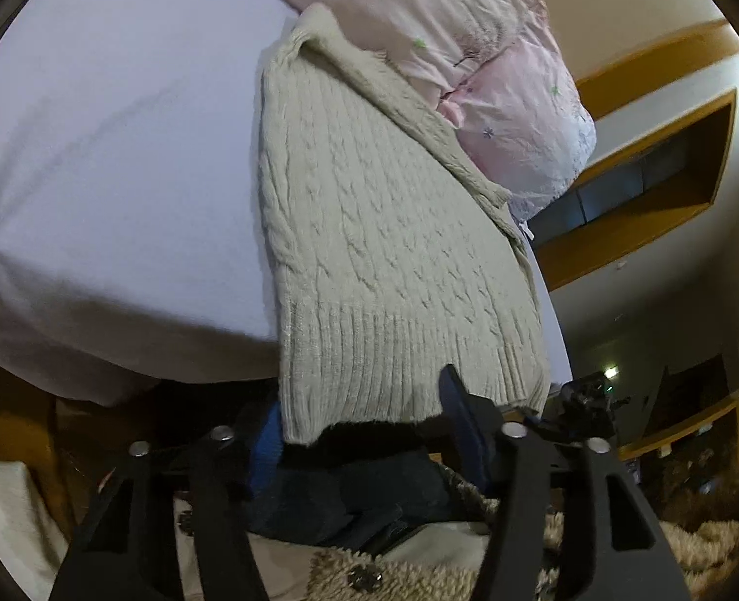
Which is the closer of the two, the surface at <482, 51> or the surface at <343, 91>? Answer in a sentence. Measured from the camera, the closer of the surface at <482, 51> and the surface at <343, 91> is the surface at <343, 91>.
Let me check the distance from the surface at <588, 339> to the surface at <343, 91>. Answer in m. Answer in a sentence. The distance from the surface at <588, 339> to the surface at <343, 91> is 3.406 m.
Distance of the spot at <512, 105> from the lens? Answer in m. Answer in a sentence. The image puts the spot at <512, 105> at a depth of 0.405 m.
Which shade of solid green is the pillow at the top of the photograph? The pillow is not solid green; it is pale pink with a small pattern.
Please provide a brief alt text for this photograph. Gripper facing a cream sweater on a bed
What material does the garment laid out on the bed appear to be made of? Knitted yarn
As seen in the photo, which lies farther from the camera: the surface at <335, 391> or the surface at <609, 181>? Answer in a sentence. Comparing the surface at <335, 391> with the surface at <609, 181>, the object at greater depth is the surface at <609, 181>.
